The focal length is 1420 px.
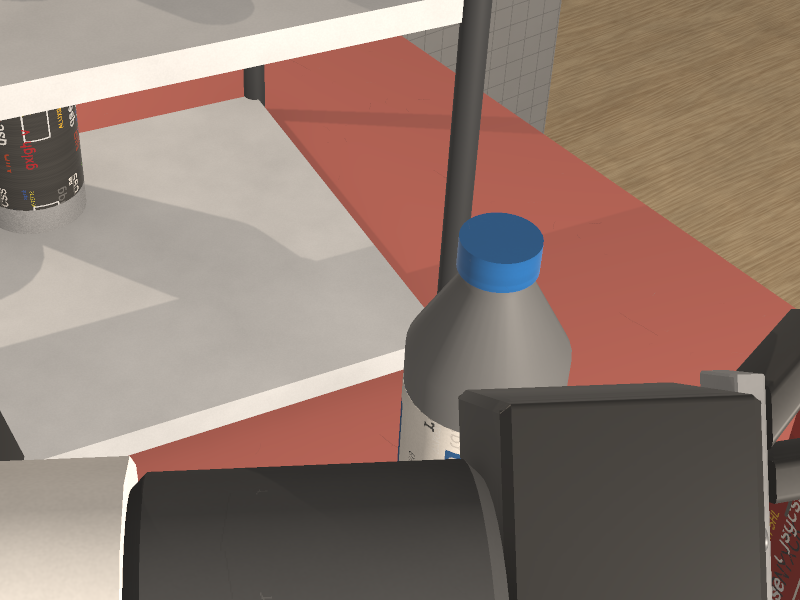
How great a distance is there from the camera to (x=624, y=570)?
0.819 feet

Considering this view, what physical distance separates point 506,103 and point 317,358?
49.55 inches

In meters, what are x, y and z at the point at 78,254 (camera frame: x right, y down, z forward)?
(-0.165, -0.023, 0.730)

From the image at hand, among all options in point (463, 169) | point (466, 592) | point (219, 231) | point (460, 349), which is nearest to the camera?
point (466, 592)

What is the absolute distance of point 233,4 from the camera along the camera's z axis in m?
0.556

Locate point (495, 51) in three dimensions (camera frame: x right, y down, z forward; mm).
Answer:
(122, -318, 1819)

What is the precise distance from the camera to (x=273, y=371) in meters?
0.669

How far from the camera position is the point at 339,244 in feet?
2.450

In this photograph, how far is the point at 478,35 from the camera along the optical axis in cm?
58.2

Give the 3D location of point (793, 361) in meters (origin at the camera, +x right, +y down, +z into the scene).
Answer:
(0.074, 0.012, 0.267)

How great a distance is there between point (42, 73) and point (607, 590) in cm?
33.6

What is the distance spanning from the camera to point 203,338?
68.5cm

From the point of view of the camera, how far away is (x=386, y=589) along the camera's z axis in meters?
0.241

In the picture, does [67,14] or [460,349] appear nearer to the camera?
[460,349]

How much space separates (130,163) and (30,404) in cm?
19.5

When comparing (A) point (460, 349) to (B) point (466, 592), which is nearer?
(B) point (466, 592)

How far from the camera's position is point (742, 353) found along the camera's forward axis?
71.6 cm

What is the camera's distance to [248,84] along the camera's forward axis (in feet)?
2.775

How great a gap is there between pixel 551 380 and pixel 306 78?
434 mm

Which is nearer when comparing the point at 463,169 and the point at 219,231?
the point at 463,169

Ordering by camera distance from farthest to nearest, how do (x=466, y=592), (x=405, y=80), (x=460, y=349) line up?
(x=405, y=80), (x=460, y=349), (x=466, y=592)

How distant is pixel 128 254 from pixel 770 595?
0.515 meters

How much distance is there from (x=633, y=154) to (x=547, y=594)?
1840 mm
